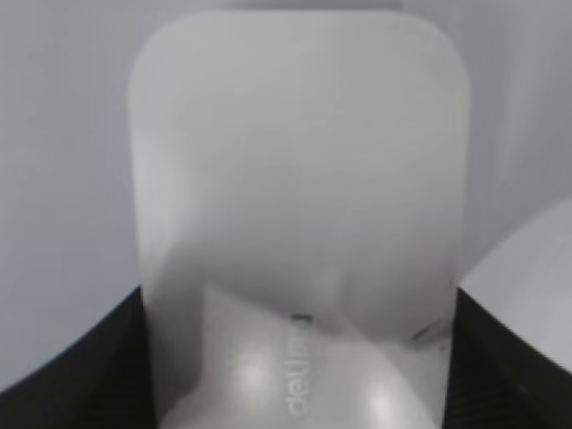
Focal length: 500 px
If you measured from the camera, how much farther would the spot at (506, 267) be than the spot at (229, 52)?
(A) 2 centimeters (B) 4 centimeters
(B)
